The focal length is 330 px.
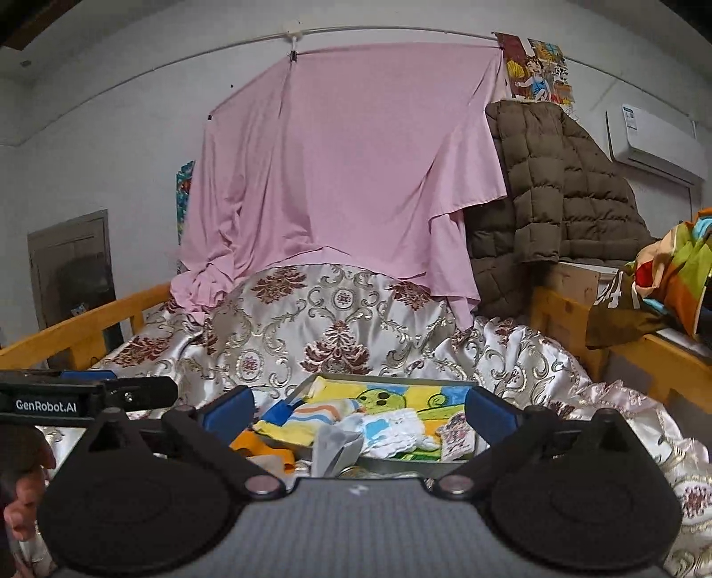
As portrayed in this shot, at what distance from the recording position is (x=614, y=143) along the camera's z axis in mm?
1051

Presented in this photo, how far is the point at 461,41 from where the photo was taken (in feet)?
3.36

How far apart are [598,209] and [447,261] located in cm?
46.3

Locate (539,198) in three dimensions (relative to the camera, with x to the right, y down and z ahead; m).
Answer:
(0.416, -0.259, 0.661)

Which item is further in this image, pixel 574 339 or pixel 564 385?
pixel 574 339

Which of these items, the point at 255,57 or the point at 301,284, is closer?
the point at 301,284

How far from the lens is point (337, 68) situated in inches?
41.91

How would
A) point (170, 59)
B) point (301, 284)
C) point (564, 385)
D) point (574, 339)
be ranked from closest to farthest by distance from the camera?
1. point (564, 385)
2. point (574, 339)
3. point (301, 284)
4. point (170, 59)

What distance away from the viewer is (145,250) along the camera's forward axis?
128.4 cm

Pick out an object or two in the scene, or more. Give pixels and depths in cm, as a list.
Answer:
- wooden bed rail (89, 324): 57.1 cm
- sock (321, 413): 51.4 cm

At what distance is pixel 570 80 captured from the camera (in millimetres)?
1022

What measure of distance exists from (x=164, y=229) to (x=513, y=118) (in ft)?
4.64

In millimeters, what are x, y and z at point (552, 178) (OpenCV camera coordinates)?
(457, -312, 646)

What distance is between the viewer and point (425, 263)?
1093 mm

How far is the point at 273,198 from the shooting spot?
116.5 centimetres

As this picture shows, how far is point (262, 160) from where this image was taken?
1.14 meters

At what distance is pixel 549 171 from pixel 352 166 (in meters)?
0.71

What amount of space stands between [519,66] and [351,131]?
819 millimetres
